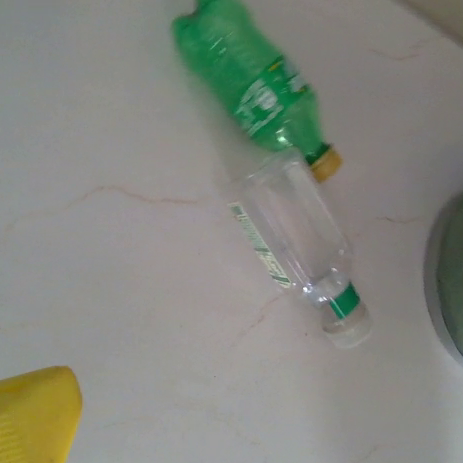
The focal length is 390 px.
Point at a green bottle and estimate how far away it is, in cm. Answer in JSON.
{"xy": [262, 90], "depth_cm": 27.6}
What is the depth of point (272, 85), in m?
0.276
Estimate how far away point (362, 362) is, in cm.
35.6
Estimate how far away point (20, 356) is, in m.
0.253
